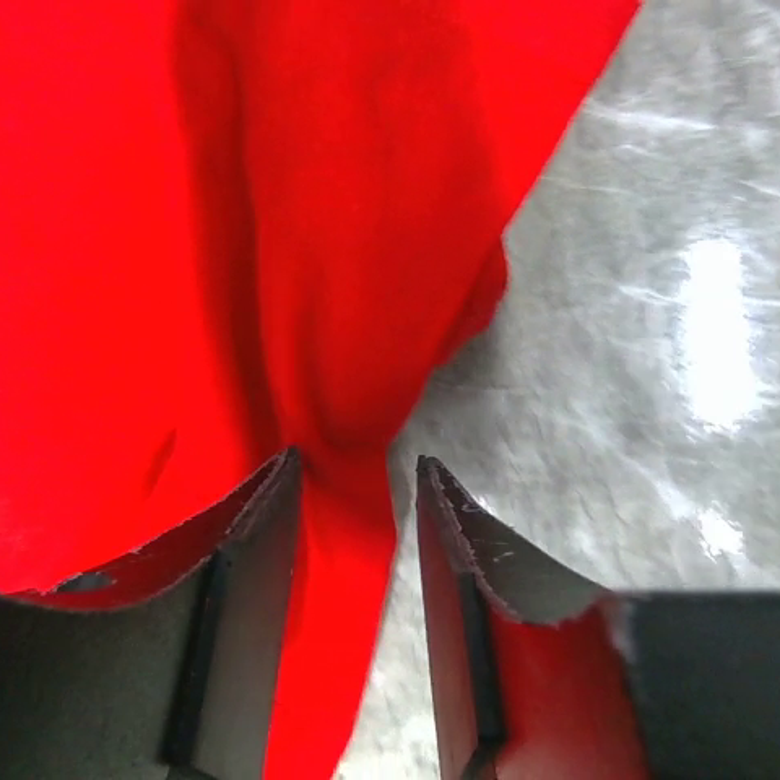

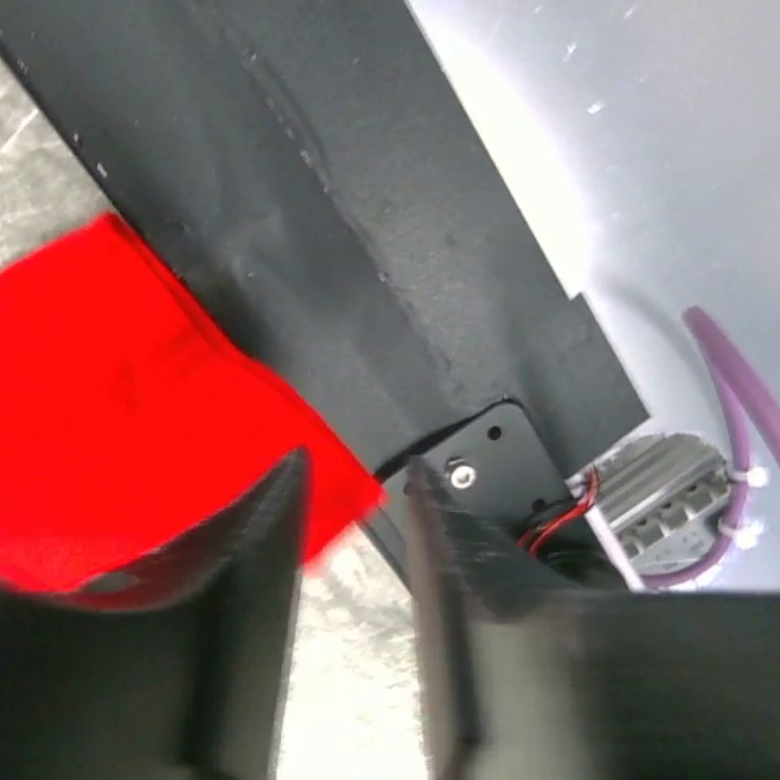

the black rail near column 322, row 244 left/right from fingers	1.8 centimetres left
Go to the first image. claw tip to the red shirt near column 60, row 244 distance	10.1 centimetres
